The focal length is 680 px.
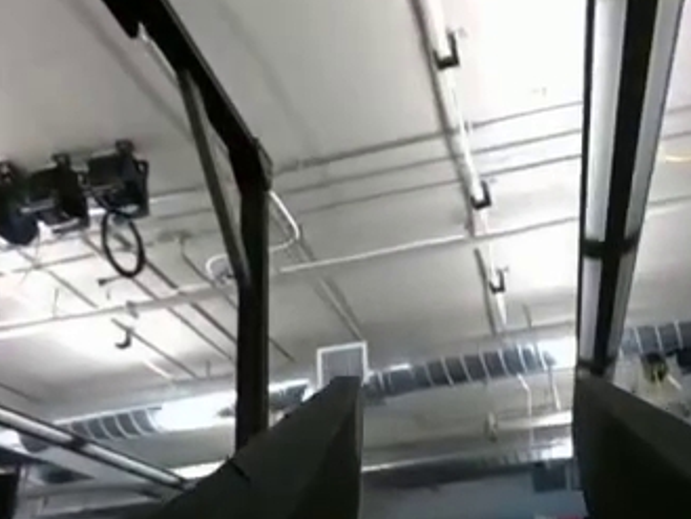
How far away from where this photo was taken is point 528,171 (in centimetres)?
327.1

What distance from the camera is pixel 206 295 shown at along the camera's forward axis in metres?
4.165

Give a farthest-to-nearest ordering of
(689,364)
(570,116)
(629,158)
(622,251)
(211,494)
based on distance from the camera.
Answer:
(689,364) > (570,116) > (622,251) > (629,158) > (211,494)

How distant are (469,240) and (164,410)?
2720mm

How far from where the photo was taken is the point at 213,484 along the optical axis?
2.77 inches

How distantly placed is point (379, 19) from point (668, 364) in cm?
359.3

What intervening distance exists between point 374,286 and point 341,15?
6.481ft

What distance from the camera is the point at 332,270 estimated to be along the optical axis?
4037 millimetres

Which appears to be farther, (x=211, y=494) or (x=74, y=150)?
(x=74, y=150)

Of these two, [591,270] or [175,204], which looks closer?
[591,270]

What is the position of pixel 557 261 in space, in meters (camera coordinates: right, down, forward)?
(1.235, 0.014, 3.897)

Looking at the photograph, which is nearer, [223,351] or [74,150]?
[74,150]

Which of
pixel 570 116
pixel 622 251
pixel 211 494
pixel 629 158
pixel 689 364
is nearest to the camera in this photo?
pixel 211 494

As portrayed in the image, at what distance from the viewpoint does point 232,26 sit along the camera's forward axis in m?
2.621

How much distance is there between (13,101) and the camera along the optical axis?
2919mm

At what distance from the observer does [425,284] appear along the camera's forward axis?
13.679 feet

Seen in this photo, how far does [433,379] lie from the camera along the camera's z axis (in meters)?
4.692

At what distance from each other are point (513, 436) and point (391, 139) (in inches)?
123.84

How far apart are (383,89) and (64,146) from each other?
4.728 feet

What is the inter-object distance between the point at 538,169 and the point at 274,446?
10.964ft

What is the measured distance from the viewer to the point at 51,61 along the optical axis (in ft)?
8.966

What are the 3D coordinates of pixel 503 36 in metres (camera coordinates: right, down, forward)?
(0.603, -0.843, 2.602)

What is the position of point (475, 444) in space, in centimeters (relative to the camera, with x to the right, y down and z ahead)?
(106.1, 149.8, 542.6)
